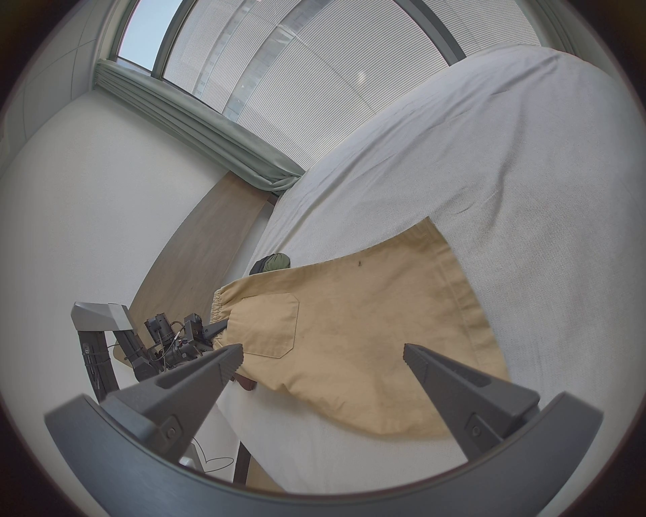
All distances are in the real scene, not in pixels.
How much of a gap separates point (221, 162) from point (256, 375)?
56.25 inches

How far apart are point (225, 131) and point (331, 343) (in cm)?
140.9

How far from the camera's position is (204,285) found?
0.848 m

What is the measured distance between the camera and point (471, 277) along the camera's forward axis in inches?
6.38

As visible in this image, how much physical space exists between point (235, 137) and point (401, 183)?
123.2 cm

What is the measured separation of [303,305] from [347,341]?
4.74 inches

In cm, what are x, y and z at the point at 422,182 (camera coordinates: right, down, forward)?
(19.1, -14.5, 28.9)

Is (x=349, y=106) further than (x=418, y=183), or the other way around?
(x=349, y=106)

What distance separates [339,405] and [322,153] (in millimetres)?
1418

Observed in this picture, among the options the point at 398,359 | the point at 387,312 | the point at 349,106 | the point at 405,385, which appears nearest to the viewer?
the point at 405,385

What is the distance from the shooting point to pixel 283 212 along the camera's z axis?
1.002 m

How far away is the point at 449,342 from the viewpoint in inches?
5.89

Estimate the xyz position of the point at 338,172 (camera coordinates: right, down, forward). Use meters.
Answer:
(0.065, -0.352, 0.671)

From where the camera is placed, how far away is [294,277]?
0.347 meters

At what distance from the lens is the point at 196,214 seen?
940mm

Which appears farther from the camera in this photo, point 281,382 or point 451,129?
point 451,129

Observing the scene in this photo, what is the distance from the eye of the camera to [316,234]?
51.8 centimetres

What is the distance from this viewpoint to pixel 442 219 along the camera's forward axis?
0.225m

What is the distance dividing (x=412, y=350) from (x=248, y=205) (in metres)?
1.355

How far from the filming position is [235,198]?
116.0 centimetres

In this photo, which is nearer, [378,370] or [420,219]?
[378,370]

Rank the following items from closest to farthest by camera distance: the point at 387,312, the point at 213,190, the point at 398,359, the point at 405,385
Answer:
the point at 405,385, the point at 398,359, the point at 387,312, the point at 213,190

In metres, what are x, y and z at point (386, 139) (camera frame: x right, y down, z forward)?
(0.216, -0.405, 0.505)
